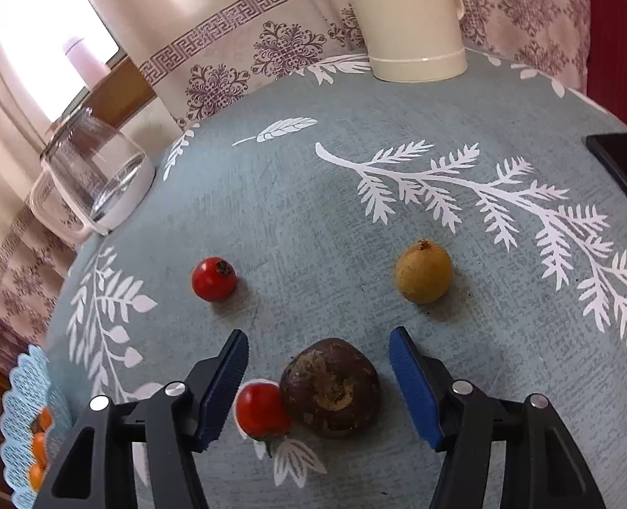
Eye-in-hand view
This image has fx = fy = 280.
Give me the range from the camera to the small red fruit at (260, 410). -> The depth is 105 millimeters.
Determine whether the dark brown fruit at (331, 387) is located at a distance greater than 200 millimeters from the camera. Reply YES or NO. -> NO
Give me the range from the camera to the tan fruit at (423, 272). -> 114 millimeters, roughly.
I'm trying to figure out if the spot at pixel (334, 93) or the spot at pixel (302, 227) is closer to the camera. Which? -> Looks like the spot at pixel (302, 227).
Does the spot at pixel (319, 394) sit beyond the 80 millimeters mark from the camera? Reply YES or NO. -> YES
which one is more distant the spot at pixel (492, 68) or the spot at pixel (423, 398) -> My answer is the spot at pixel (492, 68).
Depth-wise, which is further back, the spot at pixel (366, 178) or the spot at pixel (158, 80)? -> It's the spot at pixel (158, 80).
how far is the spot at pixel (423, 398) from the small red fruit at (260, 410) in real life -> Estimated: 70 millimeters.
